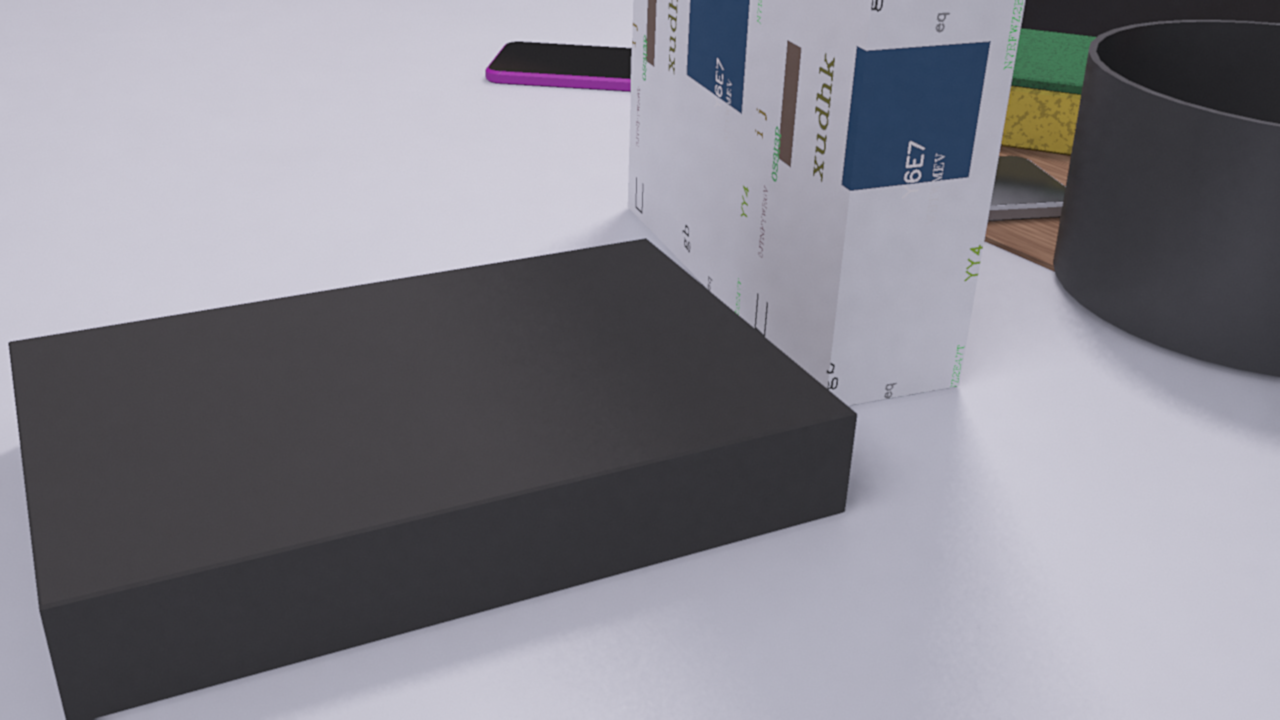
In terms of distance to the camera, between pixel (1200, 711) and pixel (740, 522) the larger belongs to pixel (740, 522).
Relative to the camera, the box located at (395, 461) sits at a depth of 13.9 inches.
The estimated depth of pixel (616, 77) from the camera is 31.2 inches.
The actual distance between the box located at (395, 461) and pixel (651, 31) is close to 11.0 inches.
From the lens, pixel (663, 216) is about 22.8 inches away.
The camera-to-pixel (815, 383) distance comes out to 15.7 inches.
